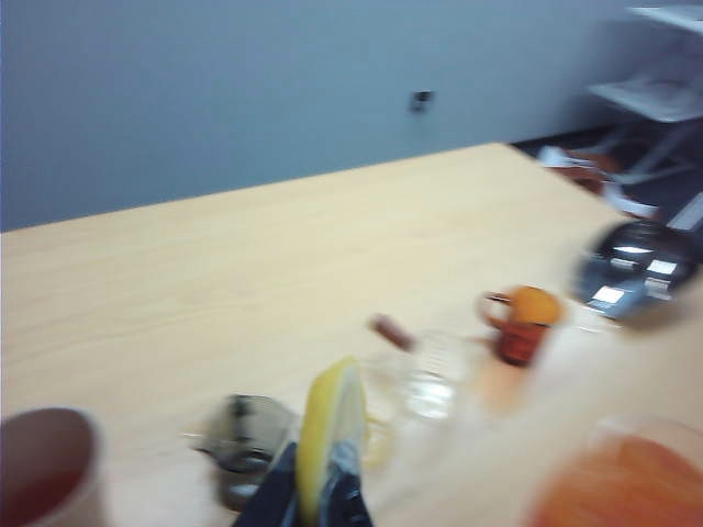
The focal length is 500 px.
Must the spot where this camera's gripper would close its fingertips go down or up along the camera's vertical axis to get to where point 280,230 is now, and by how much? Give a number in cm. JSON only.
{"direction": "up", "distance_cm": 8.2}

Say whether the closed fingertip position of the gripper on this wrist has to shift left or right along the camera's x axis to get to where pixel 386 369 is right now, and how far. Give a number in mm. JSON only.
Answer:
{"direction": "right", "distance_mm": 33}

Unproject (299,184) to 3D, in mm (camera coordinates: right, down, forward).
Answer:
(-90, -117, 730)

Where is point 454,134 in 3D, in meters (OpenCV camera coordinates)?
(0.480, -0.672, 2.568)

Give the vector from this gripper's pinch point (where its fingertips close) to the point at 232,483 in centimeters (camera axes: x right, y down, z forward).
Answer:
(-7.6, 10.7, 23.8)

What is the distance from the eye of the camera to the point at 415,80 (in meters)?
2.191

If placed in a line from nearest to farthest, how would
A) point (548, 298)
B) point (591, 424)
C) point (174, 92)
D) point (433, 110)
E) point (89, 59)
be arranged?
point (591, 424) < point (548, 298) < point (89, 59) < point (174, 92) < point (433, 110)

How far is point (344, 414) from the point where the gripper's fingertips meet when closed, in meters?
0.011

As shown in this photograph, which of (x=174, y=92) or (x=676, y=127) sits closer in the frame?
(x=174, y=92)

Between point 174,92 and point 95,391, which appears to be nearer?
point 95,391

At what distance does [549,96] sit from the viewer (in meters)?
2.806

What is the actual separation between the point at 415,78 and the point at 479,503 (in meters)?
2.063

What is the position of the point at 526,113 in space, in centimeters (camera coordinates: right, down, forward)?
(92.6, -84.6, 279.7)

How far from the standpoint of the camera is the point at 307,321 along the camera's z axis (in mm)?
512

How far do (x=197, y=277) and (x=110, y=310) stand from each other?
3.58 inches

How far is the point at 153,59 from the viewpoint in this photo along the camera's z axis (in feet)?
4.931

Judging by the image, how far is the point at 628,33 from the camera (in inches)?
110.19

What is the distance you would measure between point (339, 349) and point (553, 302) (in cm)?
21.3

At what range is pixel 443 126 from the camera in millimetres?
2486

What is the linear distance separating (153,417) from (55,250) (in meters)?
0.259

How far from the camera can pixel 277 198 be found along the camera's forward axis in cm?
69.4

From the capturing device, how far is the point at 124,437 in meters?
0.387

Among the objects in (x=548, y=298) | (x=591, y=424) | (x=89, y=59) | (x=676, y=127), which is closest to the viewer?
(x=591, y=424)

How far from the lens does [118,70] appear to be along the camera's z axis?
1.466 meters

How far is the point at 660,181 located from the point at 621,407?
2916 millimetres

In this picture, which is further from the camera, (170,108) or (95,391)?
(170,108)

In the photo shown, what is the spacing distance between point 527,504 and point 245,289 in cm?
33.4
